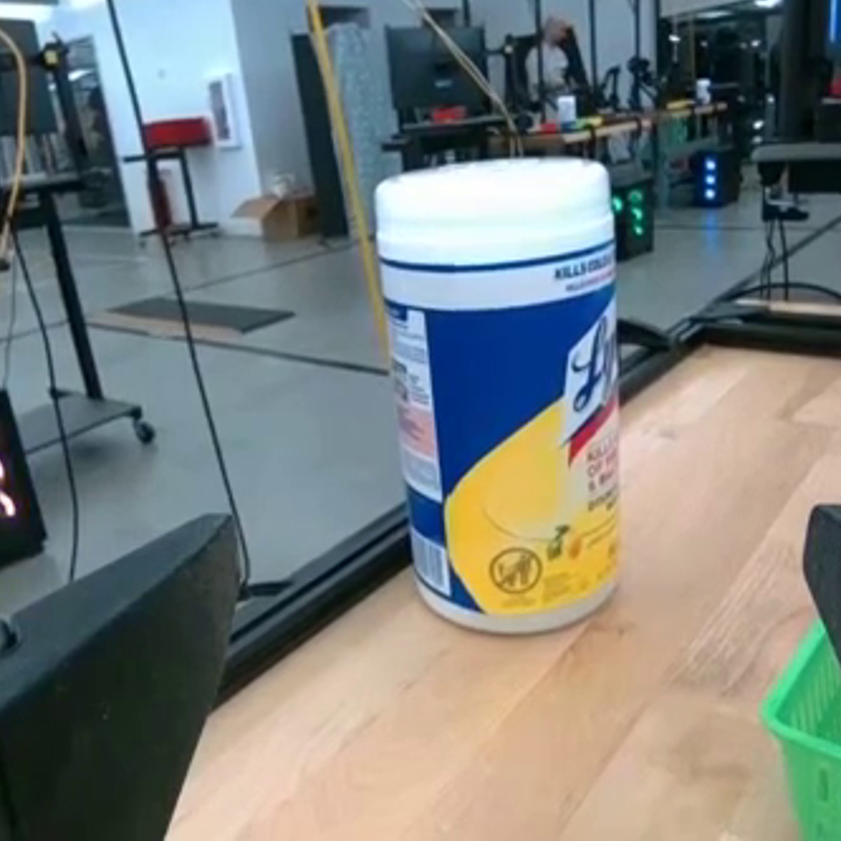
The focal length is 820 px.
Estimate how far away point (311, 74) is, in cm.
506.0
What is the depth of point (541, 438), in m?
0.34
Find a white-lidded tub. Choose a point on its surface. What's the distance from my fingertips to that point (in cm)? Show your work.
Where the fingertips would meet: at (517, 537), depth ≈ 11.0 cm
White-lidded tub: at (506, 387), depth ≈ 32.8 cm
Ahead = object depth − fingertip depth = 32.8 − 11.0 = 21.8 cm
Right of the fingertips ≈ 1.6 cm
Down from the fingertips ≈ -2.2 cm
Distance = √(ahead² + right² + down²) = √(21.8² + 1.6² + (-2.2)²) = 22.0 cm
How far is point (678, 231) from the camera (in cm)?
436.7
